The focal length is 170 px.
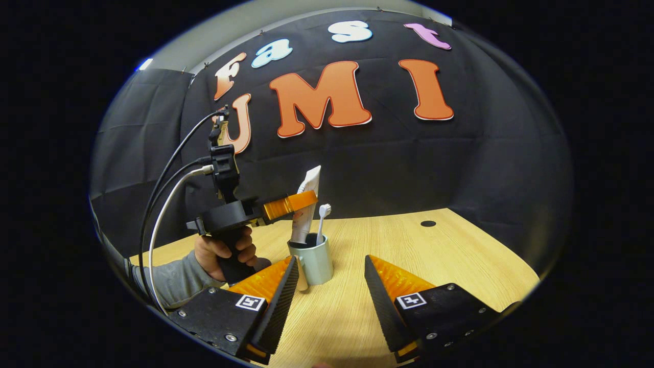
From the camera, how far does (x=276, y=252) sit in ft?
1.488

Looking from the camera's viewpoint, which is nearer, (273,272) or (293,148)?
(273,272)

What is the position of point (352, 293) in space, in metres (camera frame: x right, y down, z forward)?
(0.047, 0.225, 0.250)

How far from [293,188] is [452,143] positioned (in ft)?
2.277

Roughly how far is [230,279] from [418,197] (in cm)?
66.4

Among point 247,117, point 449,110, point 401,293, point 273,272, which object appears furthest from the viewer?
point 247,117

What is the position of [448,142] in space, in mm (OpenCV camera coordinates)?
(447, -192, 465)

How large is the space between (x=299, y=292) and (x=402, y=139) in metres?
0.600

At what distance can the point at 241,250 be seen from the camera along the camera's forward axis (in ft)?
0.560

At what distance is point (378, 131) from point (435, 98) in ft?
0.917

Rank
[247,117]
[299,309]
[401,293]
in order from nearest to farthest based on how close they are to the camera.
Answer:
[401,293] < [299,309] < [247,117]

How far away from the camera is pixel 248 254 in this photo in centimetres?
17.3

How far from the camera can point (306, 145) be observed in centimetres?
62.1

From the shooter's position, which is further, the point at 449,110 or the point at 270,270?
the point at 449,110

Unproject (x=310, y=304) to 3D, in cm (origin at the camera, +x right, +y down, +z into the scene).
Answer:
(-3.1, 24.2, 22.9)

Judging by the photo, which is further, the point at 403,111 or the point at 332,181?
the point at 332,181

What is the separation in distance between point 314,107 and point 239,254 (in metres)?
0.579

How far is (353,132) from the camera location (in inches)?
21.93

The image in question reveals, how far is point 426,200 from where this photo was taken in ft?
1.912

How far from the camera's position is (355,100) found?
0.499 m

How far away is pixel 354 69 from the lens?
443mm

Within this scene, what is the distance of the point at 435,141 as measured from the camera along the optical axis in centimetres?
48.1

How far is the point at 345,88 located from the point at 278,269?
617 millimetres
